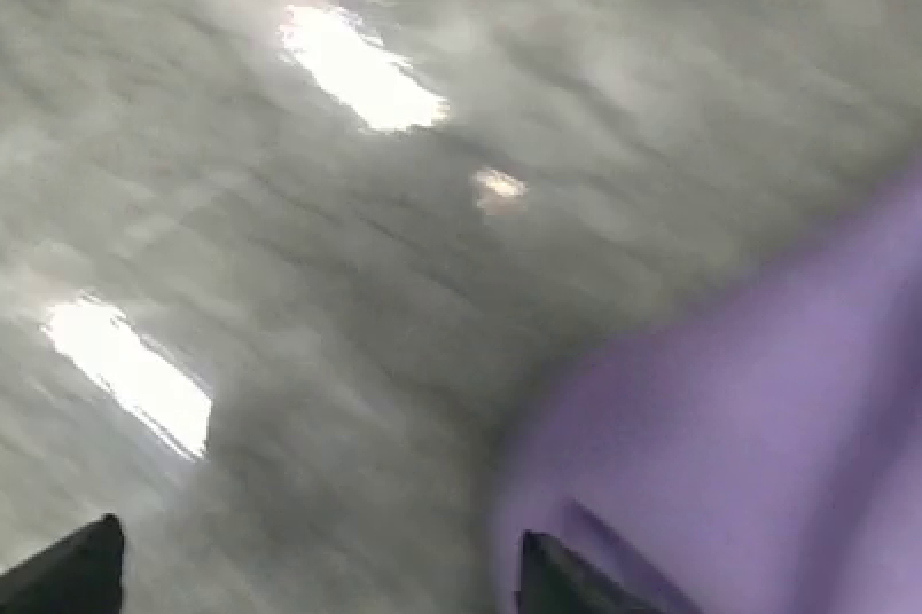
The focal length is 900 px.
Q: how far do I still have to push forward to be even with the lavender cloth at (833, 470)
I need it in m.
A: about 0.031 metres
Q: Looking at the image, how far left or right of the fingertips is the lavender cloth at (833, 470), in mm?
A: right: 103 millimetres
